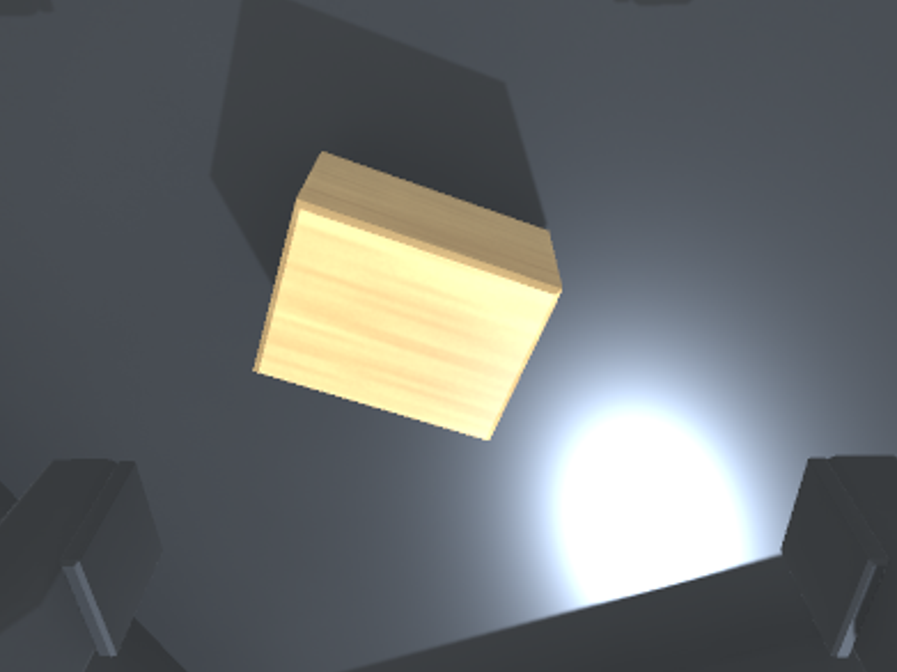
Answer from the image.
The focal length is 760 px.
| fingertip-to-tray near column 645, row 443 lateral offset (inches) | right by 1.6 |
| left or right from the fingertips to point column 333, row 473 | left |
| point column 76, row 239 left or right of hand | left |
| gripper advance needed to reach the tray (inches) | 2.3 |
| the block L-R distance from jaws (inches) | left by 0.4 |
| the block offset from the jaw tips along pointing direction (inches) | 1.3 |
